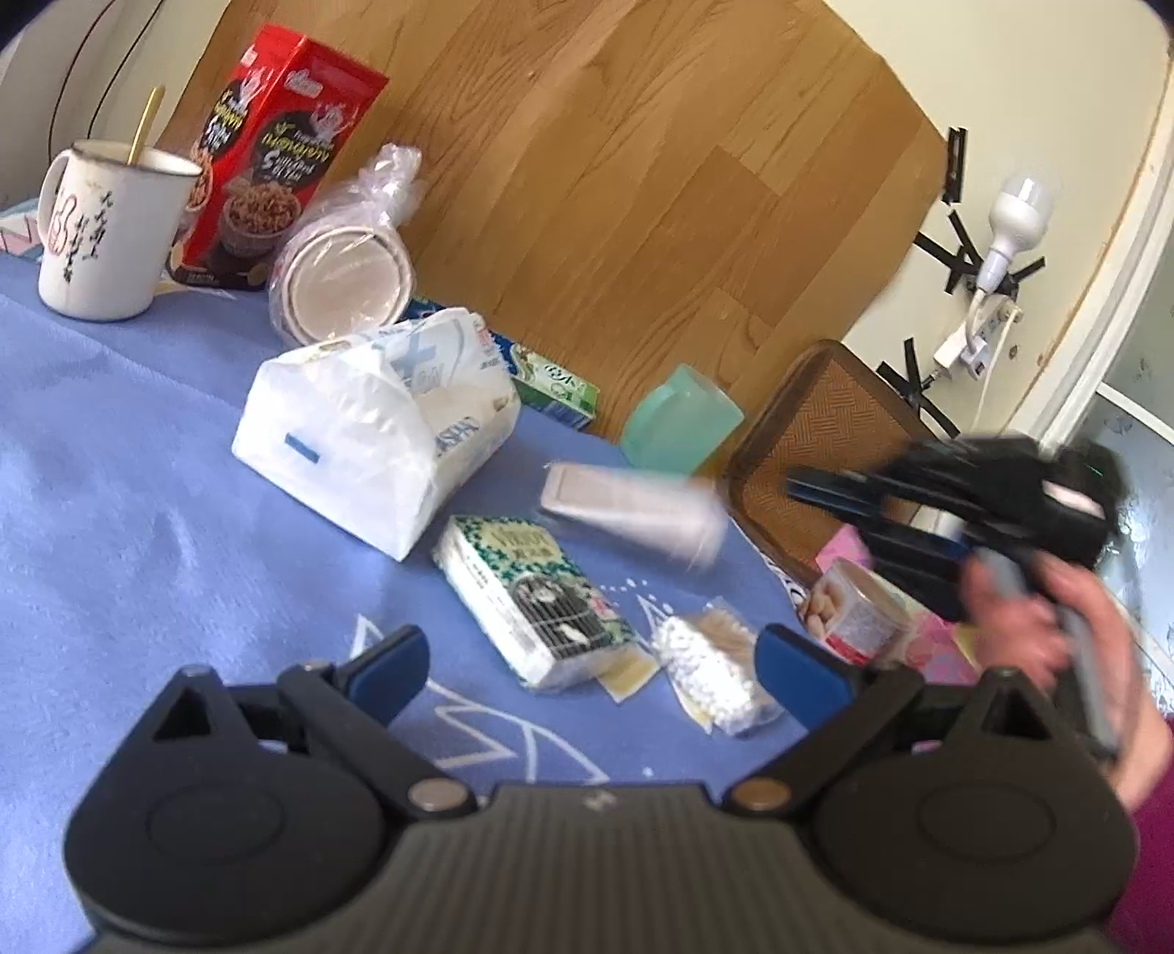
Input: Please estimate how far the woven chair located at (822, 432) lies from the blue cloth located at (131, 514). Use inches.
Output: 25.3 in
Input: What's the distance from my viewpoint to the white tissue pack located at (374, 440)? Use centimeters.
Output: 17.4 cm
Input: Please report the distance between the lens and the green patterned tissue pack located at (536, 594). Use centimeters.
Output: 19.8 cm
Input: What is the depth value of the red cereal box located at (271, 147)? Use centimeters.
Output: 24.5 cm
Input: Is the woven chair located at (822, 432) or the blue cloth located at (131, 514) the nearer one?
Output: the blue cloth
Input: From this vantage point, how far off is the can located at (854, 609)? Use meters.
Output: 0.373 m
